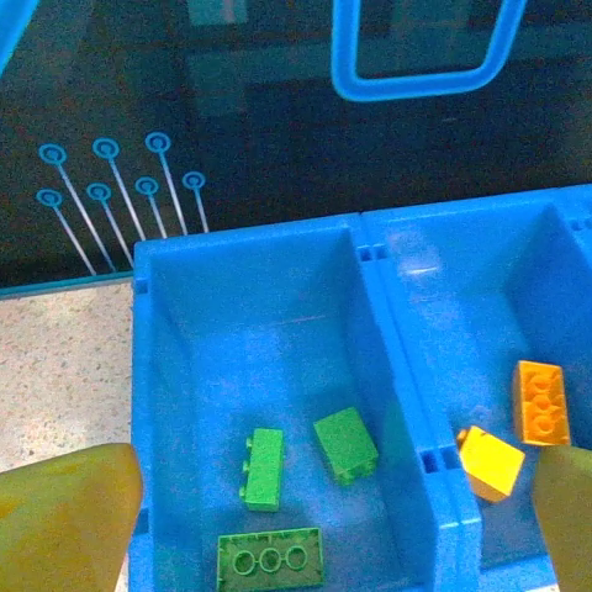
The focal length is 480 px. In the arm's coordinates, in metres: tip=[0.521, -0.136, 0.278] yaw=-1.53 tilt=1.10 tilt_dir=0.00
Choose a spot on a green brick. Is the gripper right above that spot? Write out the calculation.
Green brick: pixel (260, 492)
Where the gripper would land: (309, 584)
Offset right in the image ≈ -0.033 m
Offset up in the image ≈ 0.047 m
Image right, in the arm's axes = (cos(yaw), sin(yaw)) = (cos(-1.53), sin(-1.53)) = (0.041, -0.999)
Image up, in the arm's axes = (-sin(yaw), cos(yaw)) = (0.999, 0.041)
Move = offset right * image right + offset up * image up = -0.033 * (0.041, -0.999) + 0.047 * (0.999, 0.041) = (0.046, 0.035) m
Goal = tip + move = (0.521, -0.136) + (0.046, 0.035) = (0.567, -0.101) m
Distance to move = sqrt(0.046^2 + 0.035^2) = 0.058 m
Lined up (within 0.02 m)? 0.058 >= 0.02, so no
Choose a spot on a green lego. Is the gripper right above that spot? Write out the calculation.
Green lego: pixel (348, 447)
Where the gripper would land: (309, 584)
Offset right in the image ≈ 0.023 m
Offset up in the image ≈ 0.078 m
Image right, in the arm's axes = (cos(yaw), sin(yaw)) = (cos(-1.53), sin(-1.53)) = (0.041, -0.999)
Image up, in the arm's axes = (-sin(yaw), cos(yaw)) = (0.999, 0.041)
Move = offset right * image right + offset up * image up = 0.023 * (0.041, -0.999) + 0.078 * (0.999, 0.041) = (0.079, -0.020) m
Goal = tip + move = (0.521, -0.136) + (0.079, -0.020) = (0.600, -0.156) m
Distance to move = sqrt(0.079^2 + (-0.020)^2) = 0.081 m
Lined up (within 0.02 m)? 0.081 >= 0.02, so no
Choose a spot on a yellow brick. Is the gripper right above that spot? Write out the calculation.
Yellow brick: pixel (538, 382)
Where the gripper would land: (309, 584)
Offset right in the image ≈ 0.169 m
Offset up in the image ≈ 0.132 m
Image right, in the arm's axes = (cos(yaw), sin(yaw)) = (cos(-1.53), sin(-1.53)) = (0.041, -0.999)
Image up, in the arm's axes = (-sin(yaw), cos(yaw)) = (0.999, 0.041)
Move = offset right * image right + offset up * image up = 0.169 * (0.041, -0.999) + 0.132 * (0.999, 0.041) = (0.139, -0.163) m
Goal = tip + move = (0.521, -0.136) + (0.139, -0.163) = (0.660, -0.299) m
Distance to move = sqrt(0.139^2 + (-0.163)^2) = 0.214 m
Lined up (within 0.02 m)? 0.214 >= 0.02, so no
